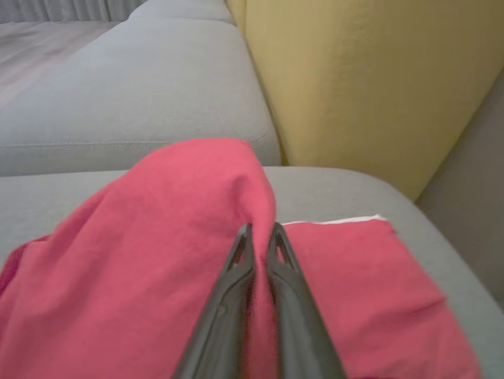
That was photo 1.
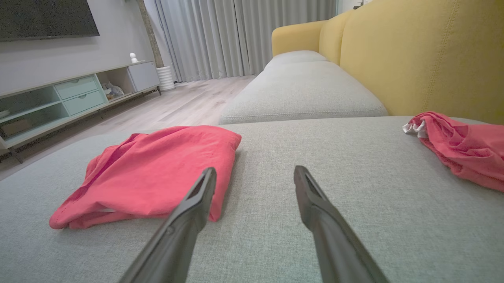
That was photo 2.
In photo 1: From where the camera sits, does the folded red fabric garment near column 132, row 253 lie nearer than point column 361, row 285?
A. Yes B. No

A

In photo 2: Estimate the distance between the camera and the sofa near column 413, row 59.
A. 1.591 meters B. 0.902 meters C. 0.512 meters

C

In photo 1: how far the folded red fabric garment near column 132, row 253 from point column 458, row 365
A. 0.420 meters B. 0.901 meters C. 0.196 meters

C

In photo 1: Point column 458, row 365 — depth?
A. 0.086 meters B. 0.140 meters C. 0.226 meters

B

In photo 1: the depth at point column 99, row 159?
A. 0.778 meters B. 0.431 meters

B

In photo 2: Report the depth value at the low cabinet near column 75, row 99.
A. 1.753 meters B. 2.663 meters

A

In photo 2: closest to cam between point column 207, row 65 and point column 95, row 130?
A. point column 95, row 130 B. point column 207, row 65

A

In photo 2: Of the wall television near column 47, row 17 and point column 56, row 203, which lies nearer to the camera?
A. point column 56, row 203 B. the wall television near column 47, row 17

A

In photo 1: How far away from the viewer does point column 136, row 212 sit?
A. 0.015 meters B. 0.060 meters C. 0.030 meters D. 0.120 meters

D

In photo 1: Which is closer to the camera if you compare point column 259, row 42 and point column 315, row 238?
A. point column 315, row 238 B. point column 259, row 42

A

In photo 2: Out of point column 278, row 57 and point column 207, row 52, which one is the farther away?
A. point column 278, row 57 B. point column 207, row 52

B

